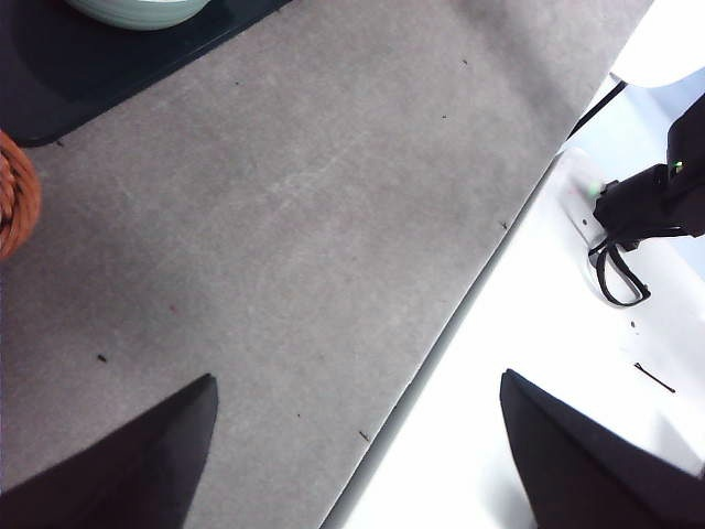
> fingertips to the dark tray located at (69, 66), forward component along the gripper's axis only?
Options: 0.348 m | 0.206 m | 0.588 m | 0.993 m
0.206 m
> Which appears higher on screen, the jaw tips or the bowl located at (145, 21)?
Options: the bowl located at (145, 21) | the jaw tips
the bowl located at (145, 21)
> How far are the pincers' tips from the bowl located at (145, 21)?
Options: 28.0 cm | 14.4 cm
28.0 cm
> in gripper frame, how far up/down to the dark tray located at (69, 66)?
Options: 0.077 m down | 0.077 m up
0.077 m up
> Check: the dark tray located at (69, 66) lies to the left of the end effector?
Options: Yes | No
Yes
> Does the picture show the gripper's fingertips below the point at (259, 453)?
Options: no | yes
no
